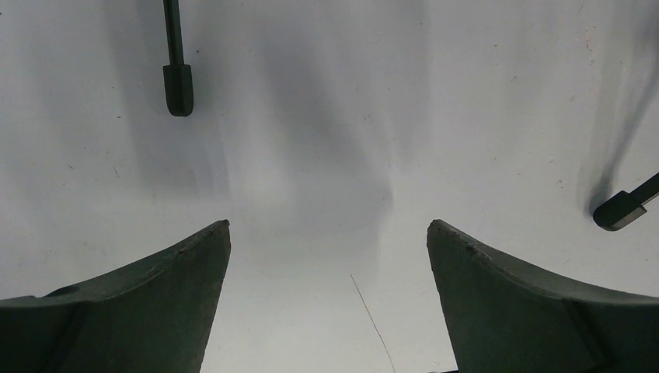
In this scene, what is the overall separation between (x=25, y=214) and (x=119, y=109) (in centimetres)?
6.7

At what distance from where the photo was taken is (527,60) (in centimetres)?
16.9

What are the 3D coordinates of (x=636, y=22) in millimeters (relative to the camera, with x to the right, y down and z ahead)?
(158, -85, 172)

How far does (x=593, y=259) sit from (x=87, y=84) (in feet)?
0.936

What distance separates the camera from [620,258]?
0.202 metres

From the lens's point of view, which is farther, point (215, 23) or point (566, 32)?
point (566, 32)

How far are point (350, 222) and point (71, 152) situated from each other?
13.5 cm

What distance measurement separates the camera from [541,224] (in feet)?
0.624

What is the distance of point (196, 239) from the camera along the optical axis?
0.387ft

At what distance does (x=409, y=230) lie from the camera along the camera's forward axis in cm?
18.1

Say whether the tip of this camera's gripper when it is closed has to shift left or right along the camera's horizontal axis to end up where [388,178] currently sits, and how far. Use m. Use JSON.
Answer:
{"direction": "right", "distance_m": 0.031}

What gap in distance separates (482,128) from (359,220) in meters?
0.080

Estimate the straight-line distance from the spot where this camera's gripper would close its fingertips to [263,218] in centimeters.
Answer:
3.9

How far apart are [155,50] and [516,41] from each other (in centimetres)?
17.3

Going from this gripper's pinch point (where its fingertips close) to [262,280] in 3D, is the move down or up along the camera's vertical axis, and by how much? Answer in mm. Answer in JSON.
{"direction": "down", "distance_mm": 31}

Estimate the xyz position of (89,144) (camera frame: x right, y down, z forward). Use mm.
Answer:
(-111, -20, 151)

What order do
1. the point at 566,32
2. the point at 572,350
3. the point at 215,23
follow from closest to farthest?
the point at 572,350 < the point at 215,23 < the point at 566,32

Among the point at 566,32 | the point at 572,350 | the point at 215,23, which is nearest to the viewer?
the point at 572,350

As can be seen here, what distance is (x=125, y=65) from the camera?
0.481ft

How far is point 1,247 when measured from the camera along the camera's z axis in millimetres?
156

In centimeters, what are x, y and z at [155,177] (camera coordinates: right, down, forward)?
(-8.4, -0.4, 15.8)

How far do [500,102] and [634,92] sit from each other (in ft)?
0.256

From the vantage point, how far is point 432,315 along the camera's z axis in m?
0.194

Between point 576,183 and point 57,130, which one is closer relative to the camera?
point 57,130

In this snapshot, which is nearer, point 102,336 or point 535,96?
point 102,336

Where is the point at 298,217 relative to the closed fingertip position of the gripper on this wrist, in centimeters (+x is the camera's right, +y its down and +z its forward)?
(-1.5, -0.4, 2.2)

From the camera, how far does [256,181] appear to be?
165mm
